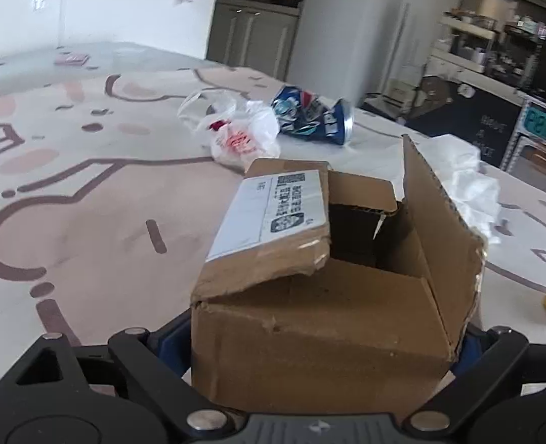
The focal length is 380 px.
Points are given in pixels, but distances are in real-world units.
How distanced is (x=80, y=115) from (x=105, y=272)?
0.29 meters

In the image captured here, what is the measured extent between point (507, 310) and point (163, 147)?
0.34 meters

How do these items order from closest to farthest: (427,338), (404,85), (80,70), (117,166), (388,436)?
1. (388,436)
2. (427,338)
3. (117,166)
4. (80,70)
5. (404,85)

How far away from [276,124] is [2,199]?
228 millimetres

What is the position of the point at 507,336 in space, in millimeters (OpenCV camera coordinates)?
(64, 32, 87)

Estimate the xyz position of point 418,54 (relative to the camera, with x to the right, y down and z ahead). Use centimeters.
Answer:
(93.8, -111.4, 219.2)

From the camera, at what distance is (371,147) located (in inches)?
18.78

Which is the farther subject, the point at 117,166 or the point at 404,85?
the point at 404,85

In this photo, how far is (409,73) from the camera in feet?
7.47

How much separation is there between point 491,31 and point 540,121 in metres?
0.57

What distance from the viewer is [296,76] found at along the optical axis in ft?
7.59

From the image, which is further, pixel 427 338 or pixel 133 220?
pixel 133 220

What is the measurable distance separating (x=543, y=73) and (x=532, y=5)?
1.463 feet

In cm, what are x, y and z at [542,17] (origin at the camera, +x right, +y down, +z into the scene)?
(157.2, -124.8, 159.0)

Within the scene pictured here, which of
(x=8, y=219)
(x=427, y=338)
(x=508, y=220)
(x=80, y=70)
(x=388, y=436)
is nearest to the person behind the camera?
(x=388, y=436)

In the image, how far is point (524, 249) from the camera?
313 mm

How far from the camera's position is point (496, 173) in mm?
511

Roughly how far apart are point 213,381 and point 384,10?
8.034ft

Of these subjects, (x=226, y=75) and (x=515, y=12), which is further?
(x=515, y=12)

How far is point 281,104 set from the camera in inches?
17.03

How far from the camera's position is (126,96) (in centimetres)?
48.7

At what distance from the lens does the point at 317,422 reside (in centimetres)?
6.5

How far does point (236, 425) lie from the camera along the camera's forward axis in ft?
0.22
